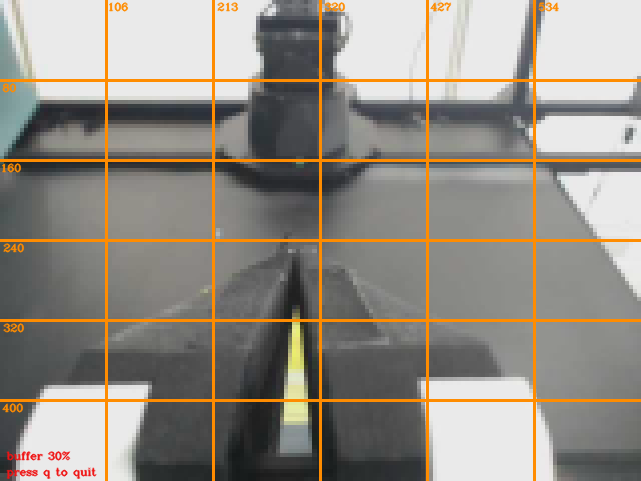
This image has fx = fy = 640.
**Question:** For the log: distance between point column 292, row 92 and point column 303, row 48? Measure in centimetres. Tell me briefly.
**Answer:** The actual distance between point column 292, row 92 and point column 303, row 48 is close to 5.1cm.

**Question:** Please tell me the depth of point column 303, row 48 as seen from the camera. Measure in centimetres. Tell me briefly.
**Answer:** Point column 303, row 48 sits 64.0cm from the camera.

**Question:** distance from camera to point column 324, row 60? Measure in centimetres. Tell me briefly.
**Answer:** Relative to the camera, point column 324, row 60 sits at a depth of 65.2cm.

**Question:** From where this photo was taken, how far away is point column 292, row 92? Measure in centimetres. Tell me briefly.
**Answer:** The depth of point column 292, row 92 is 67.3cm.

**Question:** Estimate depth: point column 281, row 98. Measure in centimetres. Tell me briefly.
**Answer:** Point column 281, row 98 is at a depth of 66.7cm.

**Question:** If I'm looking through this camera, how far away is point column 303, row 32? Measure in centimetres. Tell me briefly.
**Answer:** Looking through the camera, point column 303, row 32 is about 63.3cm away.

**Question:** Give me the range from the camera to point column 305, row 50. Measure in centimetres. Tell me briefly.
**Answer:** From the lens, point column 305, row 50 is about 64.2cm away.

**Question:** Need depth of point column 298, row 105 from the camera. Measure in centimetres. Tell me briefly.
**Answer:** Measured from the camera, point column 298, row 105 is 66.9cm away.

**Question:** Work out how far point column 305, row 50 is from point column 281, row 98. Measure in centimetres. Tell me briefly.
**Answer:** The segment joining point column 305, row 50 and point column 281, row 98 has a length of 5.6cm.

